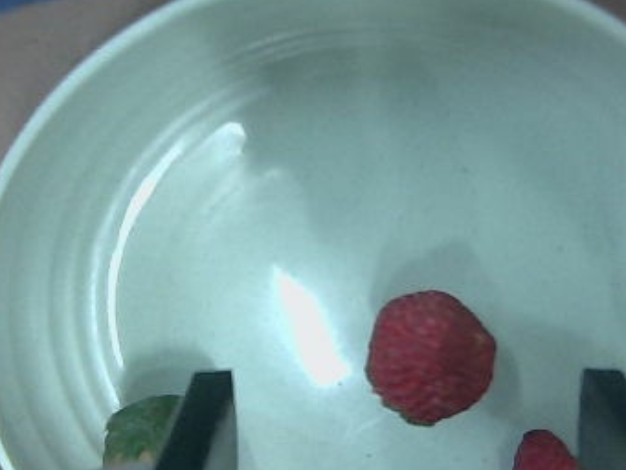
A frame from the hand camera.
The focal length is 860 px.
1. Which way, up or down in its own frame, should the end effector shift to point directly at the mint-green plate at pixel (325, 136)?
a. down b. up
b
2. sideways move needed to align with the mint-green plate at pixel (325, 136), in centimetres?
Left 1.8 centimetres
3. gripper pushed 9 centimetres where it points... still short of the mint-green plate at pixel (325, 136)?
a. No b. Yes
a
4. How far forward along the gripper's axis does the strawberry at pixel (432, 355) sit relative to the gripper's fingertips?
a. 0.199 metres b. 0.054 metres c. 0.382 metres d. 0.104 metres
b
